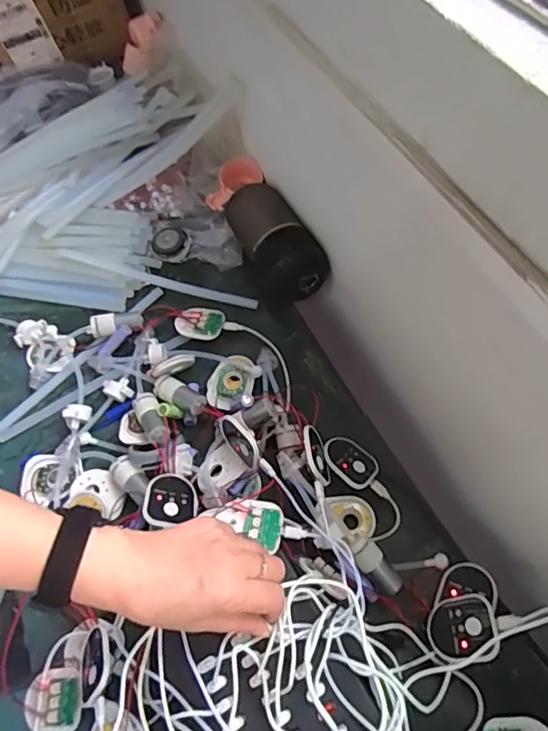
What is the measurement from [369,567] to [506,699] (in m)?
0.150

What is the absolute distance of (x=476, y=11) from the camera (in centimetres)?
29.6

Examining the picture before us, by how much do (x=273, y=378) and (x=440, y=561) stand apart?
26.4 cm

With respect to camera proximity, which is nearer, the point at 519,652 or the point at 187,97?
the point at 519,652

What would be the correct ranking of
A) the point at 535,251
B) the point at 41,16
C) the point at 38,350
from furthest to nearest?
the point at 41,16 > the point at 38,350 > the point at 535,251

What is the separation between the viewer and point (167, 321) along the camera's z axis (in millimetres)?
679

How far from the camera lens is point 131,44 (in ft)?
2.981

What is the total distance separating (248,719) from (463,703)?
0.620ft

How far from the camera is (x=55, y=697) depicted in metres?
0.506

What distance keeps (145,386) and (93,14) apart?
0.754 metres

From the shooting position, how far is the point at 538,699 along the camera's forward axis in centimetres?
47.3

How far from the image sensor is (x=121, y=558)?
0.375m

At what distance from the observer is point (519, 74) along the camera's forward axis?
0.272 metres

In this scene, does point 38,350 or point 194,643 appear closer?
point 194,643

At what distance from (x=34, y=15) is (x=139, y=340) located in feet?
2.184

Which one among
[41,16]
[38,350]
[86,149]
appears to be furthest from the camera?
[41,16]

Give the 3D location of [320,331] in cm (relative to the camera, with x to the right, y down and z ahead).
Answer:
(6.1, -4.5, 69.9)

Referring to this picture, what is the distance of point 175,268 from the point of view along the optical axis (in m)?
0.737

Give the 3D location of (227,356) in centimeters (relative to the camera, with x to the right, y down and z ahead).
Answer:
(-5.6, -1.2, 65.4)

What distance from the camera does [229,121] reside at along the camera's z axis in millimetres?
759

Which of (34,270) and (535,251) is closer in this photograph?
(535,251)

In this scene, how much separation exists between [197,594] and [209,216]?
1.740ft

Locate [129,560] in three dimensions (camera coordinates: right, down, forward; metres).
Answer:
(-0.096, 0.130, 0.374)
